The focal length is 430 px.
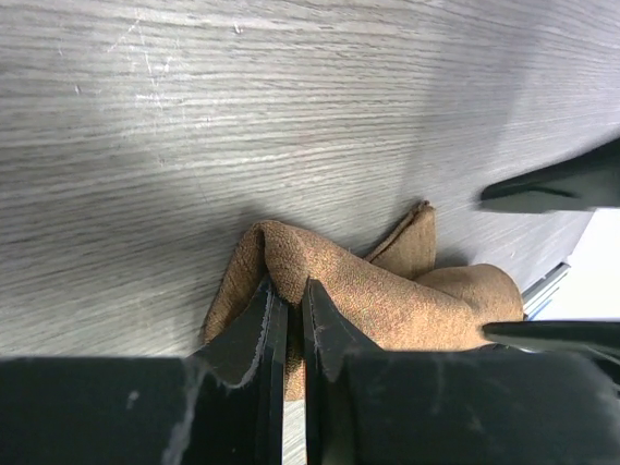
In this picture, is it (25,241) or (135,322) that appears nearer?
(25,241)

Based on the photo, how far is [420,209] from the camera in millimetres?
218

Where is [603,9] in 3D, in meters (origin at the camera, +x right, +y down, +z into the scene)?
(0.189, -0.144, 0.276)

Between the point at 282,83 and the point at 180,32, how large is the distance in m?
0.04

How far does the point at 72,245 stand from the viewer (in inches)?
3.98

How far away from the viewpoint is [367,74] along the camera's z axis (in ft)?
0.48

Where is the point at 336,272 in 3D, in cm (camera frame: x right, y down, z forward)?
(1.0, 1.5, 15.9)

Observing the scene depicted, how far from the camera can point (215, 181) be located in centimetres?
12.2

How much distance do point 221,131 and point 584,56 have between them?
290 mm

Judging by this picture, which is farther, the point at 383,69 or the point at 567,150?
the point at 567,150

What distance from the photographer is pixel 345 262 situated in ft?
0.54

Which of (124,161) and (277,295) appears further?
(277,295)

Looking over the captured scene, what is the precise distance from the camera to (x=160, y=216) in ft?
0.38

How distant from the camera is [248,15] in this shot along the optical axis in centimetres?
10.6

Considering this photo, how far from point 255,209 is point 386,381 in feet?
0.36

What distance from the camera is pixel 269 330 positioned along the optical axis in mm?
95

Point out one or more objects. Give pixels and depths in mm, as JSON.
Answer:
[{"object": "napkin", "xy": [388, 296], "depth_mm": 179}]

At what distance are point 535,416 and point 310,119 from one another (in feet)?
0.39
